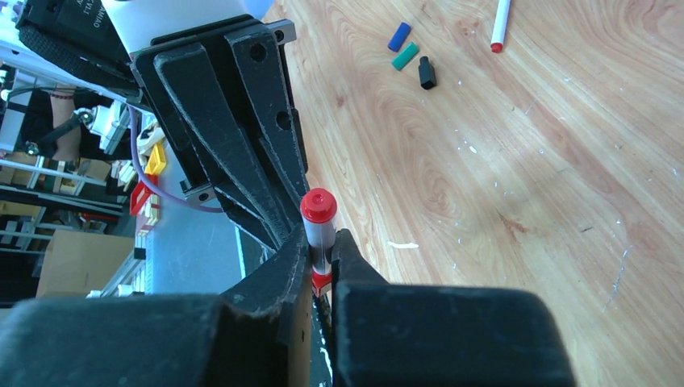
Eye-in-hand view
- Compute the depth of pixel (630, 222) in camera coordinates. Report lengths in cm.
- 21.3 cm
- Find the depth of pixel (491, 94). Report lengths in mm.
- 298 mm
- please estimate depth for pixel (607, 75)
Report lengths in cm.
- 24.0 cm
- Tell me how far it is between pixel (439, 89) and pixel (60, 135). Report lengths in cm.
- 144.3 cm
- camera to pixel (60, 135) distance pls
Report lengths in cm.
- 125.0 cm
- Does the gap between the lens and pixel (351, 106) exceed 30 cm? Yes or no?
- yes
